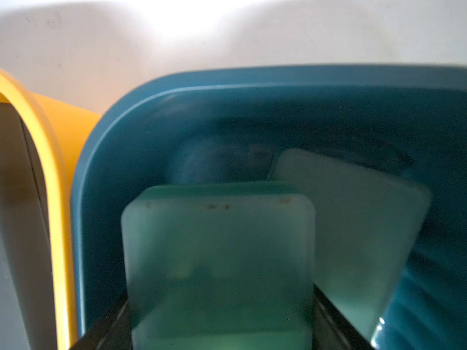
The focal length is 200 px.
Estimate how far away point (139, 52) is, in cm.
13.0
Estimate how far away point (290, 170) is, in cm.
9.8
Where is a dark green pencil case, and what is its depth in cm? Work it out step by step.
Pixel: (219, 257)
Edges: (125, 265), (314, 265)
Size in the image = 314 - 125 = 189 px
Actual size ≈ 6.6 cm
Depth = focal length * actual size / size in the image = 200 * 6.6 / 189 = 7.0 cm
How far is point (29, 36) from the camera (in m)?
0.145
